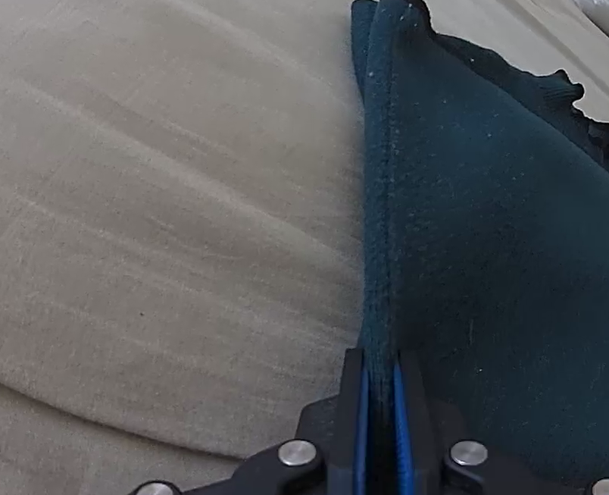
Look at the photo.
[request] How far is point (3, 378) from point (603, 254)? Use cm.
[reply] Approximately 27cm.
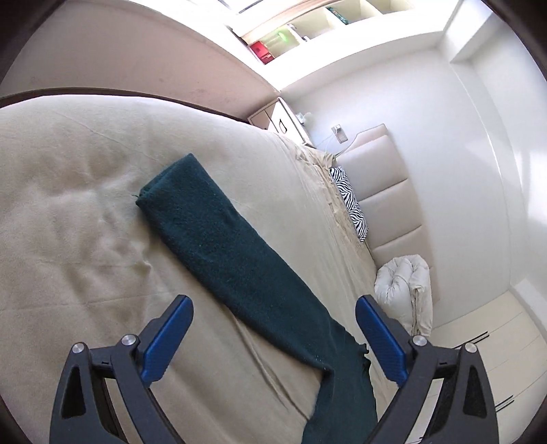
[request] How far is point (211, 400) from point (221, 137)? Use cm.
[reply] Approximately 33cm.
